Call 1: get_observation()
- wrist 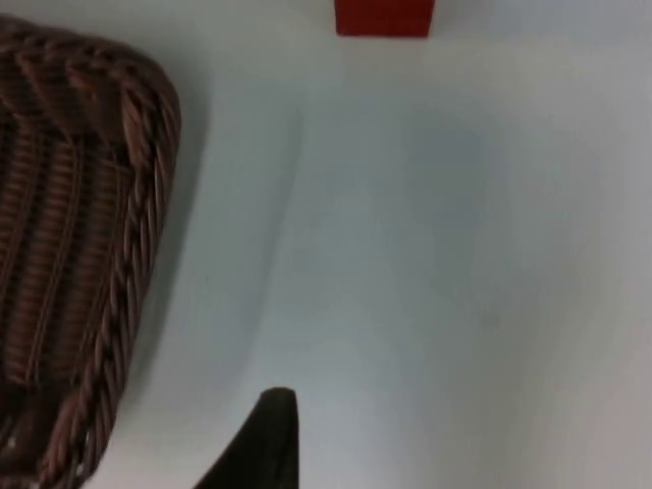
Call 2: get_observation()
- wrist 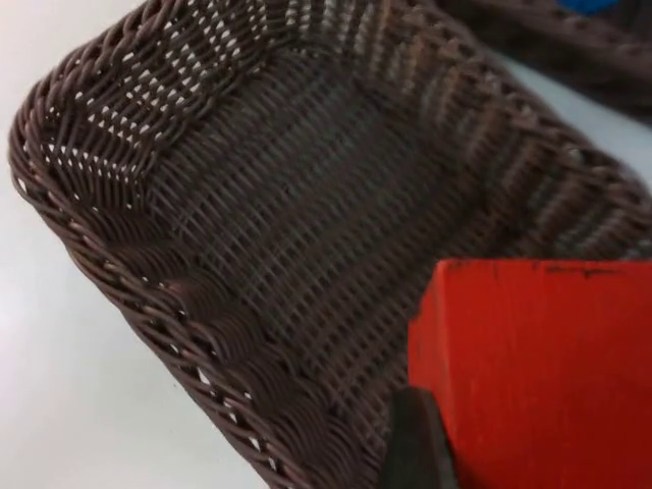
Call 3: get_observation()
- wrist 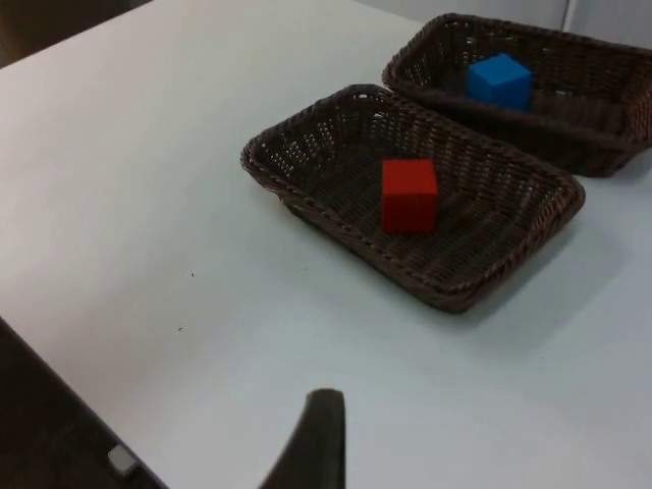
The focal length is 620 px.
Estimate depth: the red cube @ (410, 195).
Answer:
Approx. 55.8 centimetres
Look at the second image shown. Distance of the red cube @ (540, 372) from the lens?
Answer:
Approx. 10.0 centimetres
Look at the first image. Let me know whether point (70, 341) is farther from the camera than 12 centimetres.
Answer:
Yep
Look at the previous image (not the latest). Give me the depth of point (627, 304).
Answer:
Approx. 10.2 centimetres
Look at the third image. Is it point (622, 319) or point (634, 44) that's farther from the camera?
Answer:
Point (634, 44)
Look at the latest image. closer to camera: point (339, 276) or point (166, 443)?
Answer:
Point (166, 443)
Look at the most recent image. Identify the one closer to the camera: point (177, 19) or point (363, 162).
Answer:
Point (363, 162)
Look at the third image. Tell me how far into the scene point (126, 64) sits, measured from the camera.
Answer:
Approx. 88.1 centimetres
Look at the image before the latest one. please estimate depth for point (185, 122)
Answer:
Approx. 31.8 centimetres
